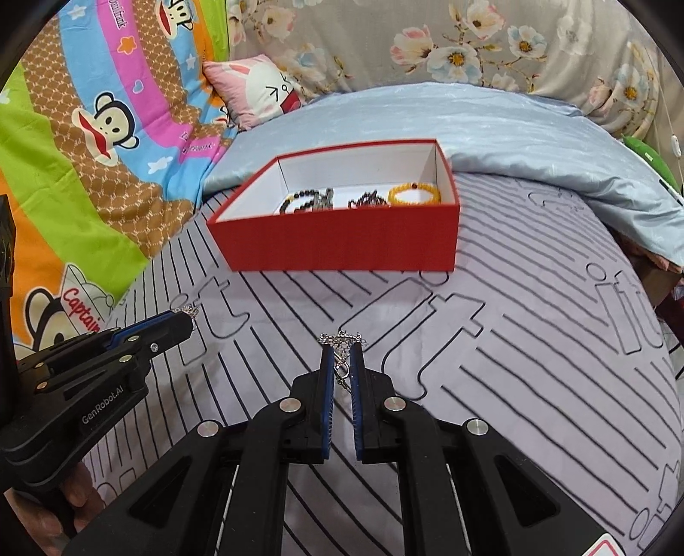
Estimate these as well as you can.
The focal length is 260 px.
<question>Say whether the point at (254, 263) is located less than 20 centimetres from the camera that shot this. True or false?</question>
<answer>False.</answer>
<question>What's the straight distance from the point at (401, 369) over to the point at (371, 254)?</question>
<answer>About 9.9 centimetres, straight-line.</answer>
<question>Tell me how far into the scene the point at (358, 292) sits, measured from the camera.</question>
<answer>22.0 centimetres or so.</answer>
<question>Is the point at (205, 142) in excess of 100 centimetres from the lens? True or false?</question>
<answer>False.</answer>
